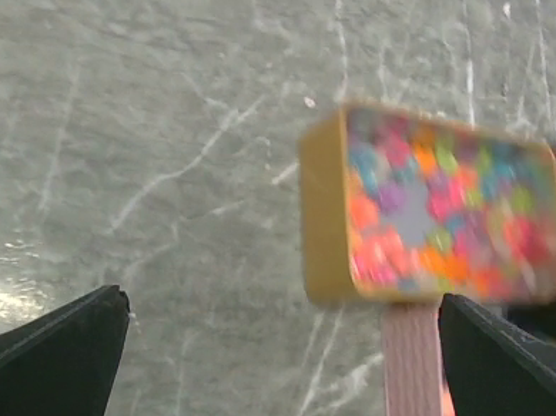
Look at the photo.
How far in front of the tool tip does the small tin located at [328, 212] sit along the tool axis, ignoring sideways offset?
136 mm
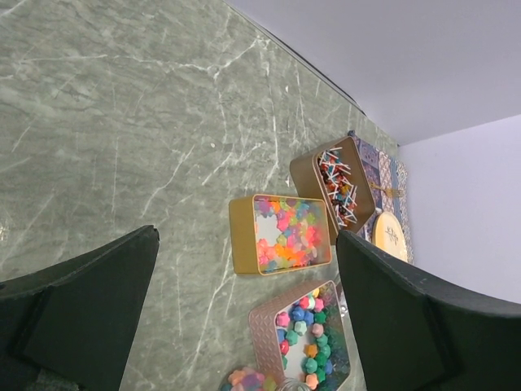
How far in front of the tool tip does the bronze tin located at [242, 236] sit along the tool axis, ignoring sideways offset?
165 mm
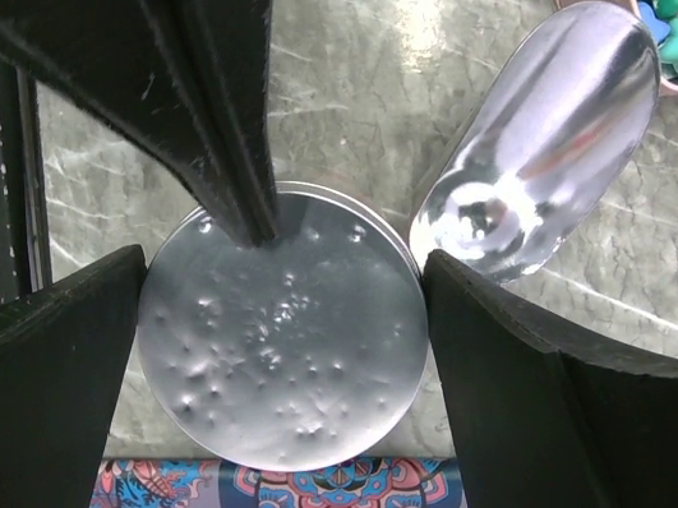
How far in front of the tool tip does the scoop located at [545, 139] sit along the tool axis, ignoring sideways offset?
44 mm
